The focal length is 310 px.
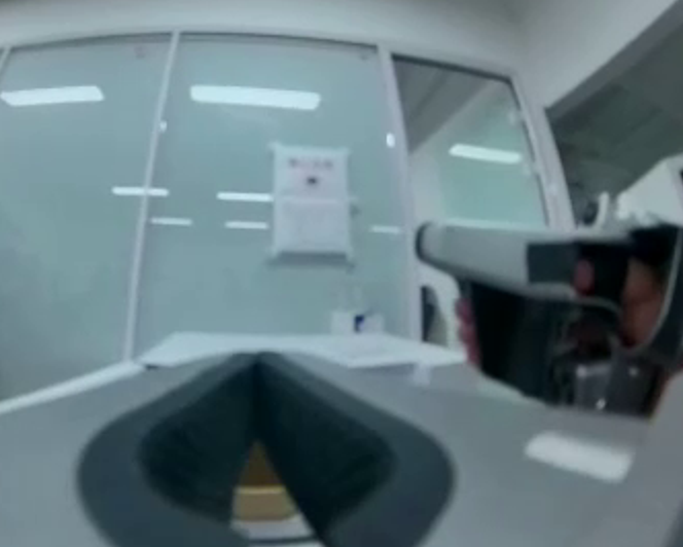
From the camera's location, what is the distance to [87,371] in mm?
917

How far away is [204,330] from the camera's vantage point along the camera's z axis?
105.7 cm

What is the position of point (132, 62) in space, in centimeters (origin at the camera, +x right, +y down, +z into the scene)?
(-93.2, -96.5, 98.8)

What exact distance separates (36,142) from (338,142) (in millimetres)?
1380

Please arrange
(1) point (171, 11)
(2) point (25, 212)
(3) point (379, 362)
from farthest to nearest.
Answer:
(1) point (171, 11) → (2) point (25, 212) → (3) point (379, 362)

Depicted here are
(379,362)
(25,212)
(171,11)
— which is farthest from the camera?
(171,11)

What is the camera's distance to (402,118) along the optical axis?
1.36m

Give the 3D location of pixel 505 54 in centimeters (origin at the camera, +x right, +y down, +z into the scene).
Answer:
(114.1, -130.4, 166.7)

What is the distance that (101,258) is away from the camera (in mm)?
942

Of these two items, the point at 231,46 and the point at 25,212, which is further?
the point at 231,46

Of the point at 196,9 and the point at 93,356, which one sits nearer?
the point at 93,356

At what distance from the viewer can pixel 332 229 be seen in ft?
3.98

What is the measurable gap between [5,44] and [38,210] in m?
1.13

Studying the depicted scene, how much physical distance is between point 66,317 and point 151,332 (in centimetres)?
35.3

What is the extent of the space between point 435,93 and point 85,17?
79.74 inches

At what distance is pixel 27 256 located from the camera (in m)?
0.84

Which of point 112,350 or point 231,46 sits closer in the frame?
point 112,350

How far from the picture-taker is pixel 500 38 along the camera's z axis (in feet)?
5.51

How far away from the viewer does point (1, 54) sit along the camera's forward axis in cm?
71.9

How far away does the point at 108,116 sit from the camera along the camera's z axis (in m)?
0.95

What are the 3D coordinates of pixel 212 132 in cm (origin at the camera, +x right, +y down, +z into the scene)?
(-50.9, -57.1, 109.3)

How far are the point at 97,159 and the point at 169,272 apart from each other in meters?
0.58

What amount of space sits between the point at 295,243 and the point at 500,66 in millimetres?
1708
